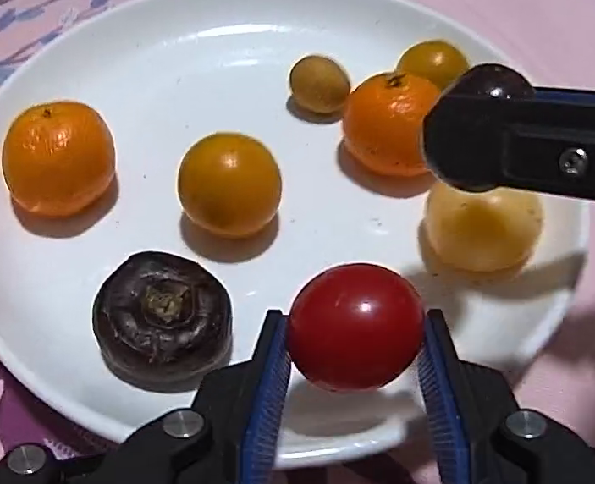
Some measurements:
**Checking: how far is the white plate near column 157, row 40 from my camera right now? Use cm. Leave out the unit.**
26.2

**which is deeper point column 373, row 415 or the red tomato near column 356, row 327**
point column 373, row 415

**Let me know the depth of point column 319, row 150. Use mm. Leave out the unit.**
228

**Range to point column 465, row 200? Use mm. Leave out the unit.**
169

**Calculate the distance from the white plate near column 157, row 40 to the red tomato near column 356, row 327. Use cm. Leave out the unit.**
21.9

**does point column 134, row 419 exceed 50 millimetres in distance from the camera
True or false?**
True

